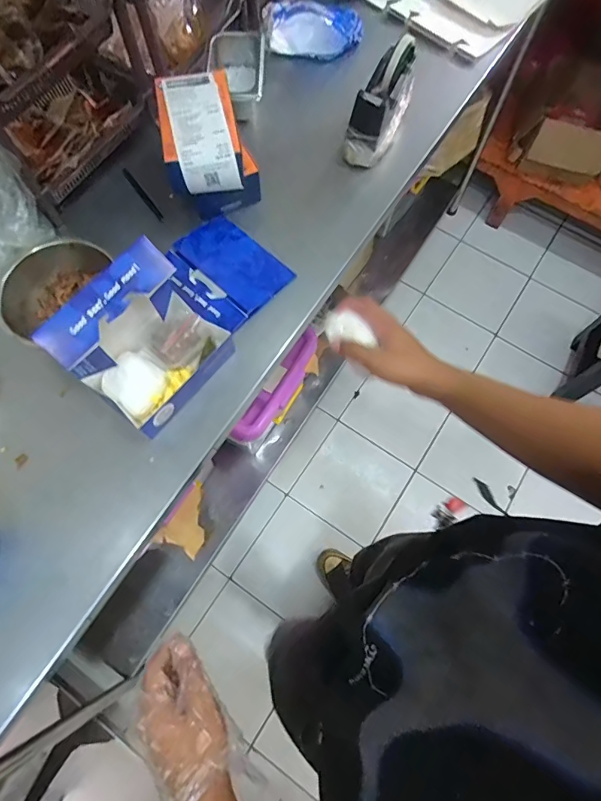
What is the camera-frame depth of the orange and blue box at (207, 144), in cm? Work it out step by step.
Opposite edges: (185, 75), (225, 215)
Real size across the view ≈ 22.8 cm
Size in pixels = sqrt((225 - 185)^2 + (215 - 75)^2) = 146 px
Focal length ≈ 450 px
Depth = focal length * real size / size in pixels = 450 * 22.8 / 146 = 70.3 cm
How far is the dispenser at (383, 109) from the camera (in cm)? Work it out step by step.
Opposite edges: (411, 35), (353, 167)
Real size across the view ≈ 24.2 cm
Size in pixels = sqrt((411 - 353)^2 + (167 - 35)^2) = 144 px
Depth = focal length * real size / size in pixels = 450 * 24.2 / 144 = 75.6 cm
